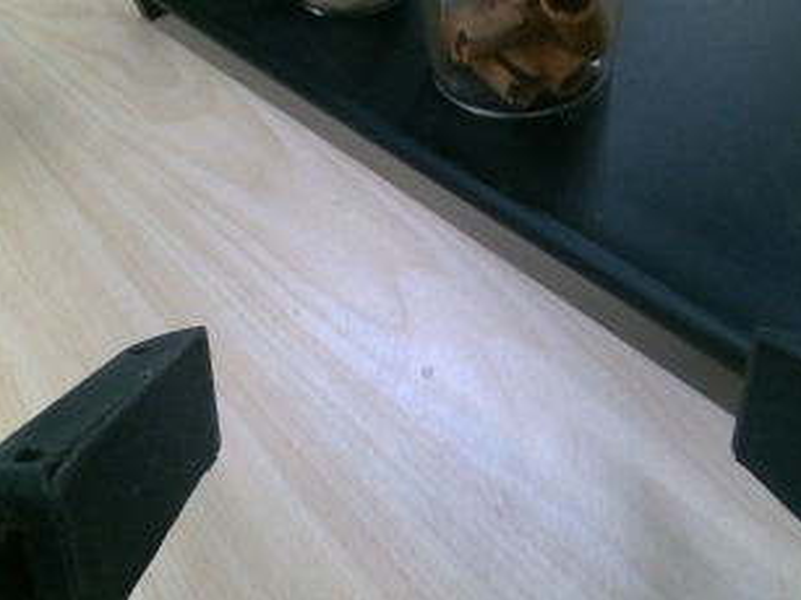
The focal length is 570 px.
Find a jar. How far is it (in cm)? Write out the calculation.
Position in the image: (520, 50)
Edge pixels: (431, 58), (609, 58)
Size in pixels = 609 - 431 = 178 px
Actual size ≈ 5.8 cm
Distance from the camera = focal length · actual size / size in pixels = 570 · 5.8 / 178 = 18.6 cm
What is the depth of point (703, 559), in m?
0.118
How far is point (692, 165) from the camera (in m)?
0.167
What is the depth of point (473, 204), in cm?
16.9
